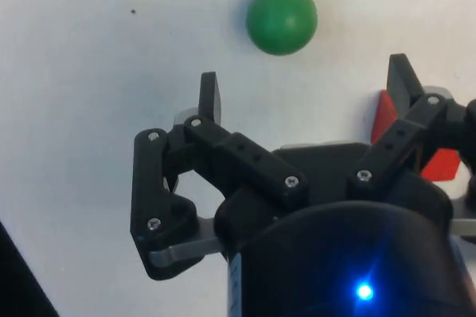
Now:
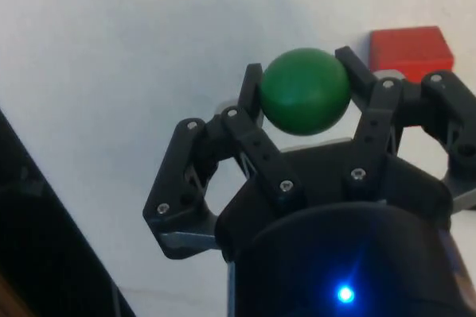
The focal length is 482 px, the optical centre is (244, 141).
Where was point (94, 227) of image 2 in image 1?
[53, 275]
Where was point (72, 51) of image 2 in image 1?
[54, 92]
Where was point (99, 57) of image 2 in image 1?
[86, 100]
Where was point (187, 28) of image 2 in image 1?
[190, 75]
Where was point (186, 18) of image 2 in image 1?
[191, 66]
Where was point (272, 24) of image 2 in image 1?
[282, 77]
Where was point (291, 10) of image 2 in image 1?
[304, 65]
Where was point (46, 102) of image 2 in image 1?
[15, 144]
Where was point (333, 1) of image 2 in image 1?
[348, 59]
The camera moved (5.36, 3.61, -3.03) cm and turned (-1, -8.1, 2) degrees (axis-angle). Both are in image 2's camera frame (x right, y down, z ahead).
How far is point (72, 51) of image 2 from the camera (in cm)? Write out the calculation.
Same point in image 1: (54, 92)
Lens distortion: small
With the camera's turn undone = (54, 92) rotated by (1, 8.1, -2) degrees = (127, 91)
Shift in x = 127 - 72 = 55 px
Pixels from centre = 127 - 244 = -117 px
Depth = (focal length · move right - pixels from centre · move ahead) / shift = (482 · 5.36 - (-117) · (-3.03)) / 55 = (2583.52 - 354.51) / 55 = 2229.01 / 55 = 40.5 cm
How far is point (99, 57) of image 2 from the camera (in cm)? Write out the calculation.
Same point in image 1: (86, 100)
Lens distortion: small
With the camera's turn undone = (86, 100) rotated by (1, 8.1, -2) degrees = (157, 97)
Shift in x = 157 - 99 = 58 px
Pixels from centre = 157 - 244 = -87 px
Depth = (focal length · move right - pixels from centre · move ahead) / shift = (482 · 5.36 - (-87) · (-3.03)) / 58 = (2583.52 - 263.61) / 58 = 2319.91 / 58 = 40.0 cm
